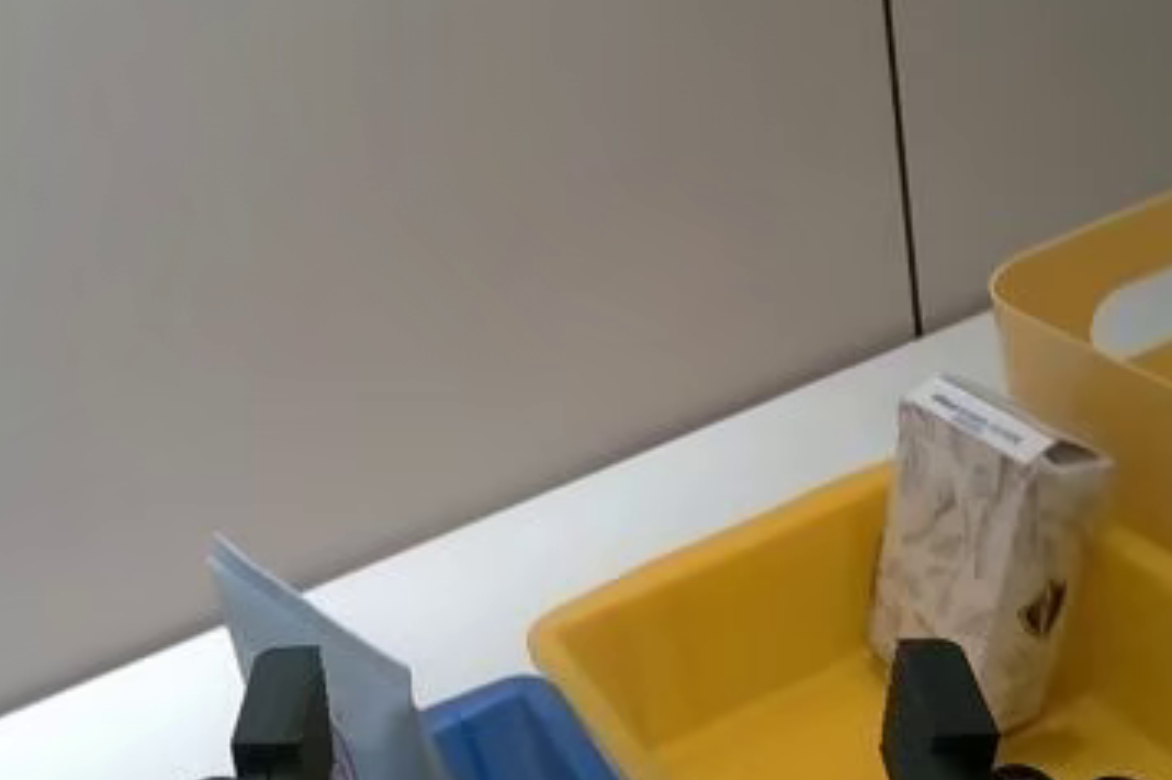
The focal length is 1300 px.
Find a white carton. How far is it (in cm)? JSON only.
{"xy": [995, 501], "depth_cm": 39.7}
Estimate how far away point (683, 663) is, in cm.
45.0
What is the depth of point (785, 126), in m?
0.625
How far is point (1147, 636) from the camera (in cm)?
40.8
